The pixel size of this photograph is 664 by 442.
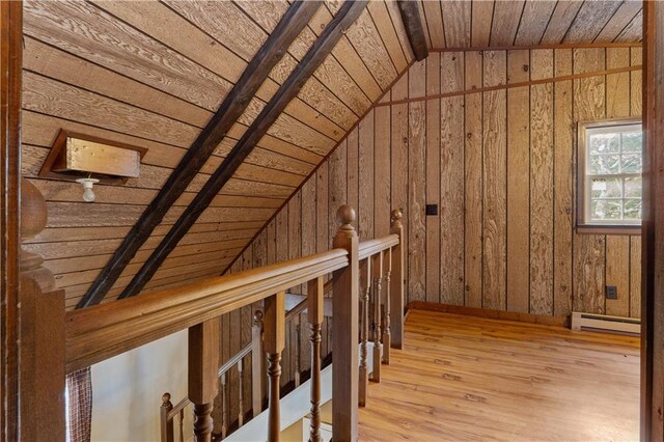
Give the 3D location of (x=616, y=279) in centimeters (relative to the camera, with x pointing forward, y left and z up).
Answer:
(254, -215, -44)

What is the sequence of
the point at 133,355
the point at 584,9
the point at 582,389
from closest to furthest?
the point at 582,389
the point at 584,9
the point at 133,355

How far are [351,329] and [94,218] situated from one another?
158 centimetres

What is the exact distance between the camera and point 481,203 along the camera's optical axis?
2.85 m

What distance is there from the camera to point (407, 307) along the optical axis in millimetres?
3105

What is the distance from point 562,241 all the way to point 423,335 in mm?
1347

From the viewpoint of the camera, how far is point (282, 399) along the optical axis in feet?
7.91

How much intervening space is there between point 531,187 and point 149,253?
3032mm

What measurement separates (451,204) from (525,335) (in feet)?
3.78

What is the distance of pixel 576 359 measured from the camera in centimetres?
212

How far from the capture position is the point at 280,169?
286 cm

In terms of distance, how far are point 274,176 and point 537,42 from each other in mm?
2317

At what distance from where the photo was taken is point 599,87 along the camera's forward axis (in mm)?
2535

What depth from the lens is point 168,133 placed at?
1742mm

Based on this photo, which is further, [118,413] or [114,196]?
[118,413]

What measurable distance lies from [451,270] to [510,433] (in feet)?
5.30

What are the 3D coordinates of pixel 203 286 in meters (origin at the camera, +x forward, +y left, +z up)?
(0.66, 0.25, -0.13)

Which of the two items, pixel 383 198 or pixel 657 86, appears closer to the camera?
pixel 657 86

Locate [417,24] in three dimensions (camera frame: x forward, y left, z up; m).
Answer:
(2.46, -0.63, 1.44)

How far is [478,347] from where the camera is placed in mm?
2277

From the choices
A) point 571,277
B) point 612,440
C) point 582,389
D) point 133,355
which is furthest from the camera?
point 133,355

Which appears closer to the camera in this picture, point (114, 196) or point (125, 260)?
point (114, 196)

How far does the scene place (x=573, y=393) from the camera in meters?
1.73
